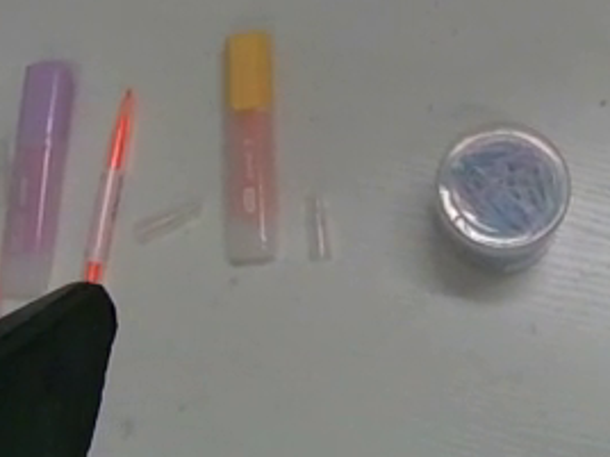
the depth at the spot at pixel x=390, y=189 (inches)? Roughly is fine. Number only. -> 17
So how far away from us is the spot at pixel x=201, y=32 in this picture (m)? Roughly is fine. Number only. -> 0.48
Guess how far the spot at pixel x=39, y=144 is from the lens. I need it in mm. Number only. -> 462
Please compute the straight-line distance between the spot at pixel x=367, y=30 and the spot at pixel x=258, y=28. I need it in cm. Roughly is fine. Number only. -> 6
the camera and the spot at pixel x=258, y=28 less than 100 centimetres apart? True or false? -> true
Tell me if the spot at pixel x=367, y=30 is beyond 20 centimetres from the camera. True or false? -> true
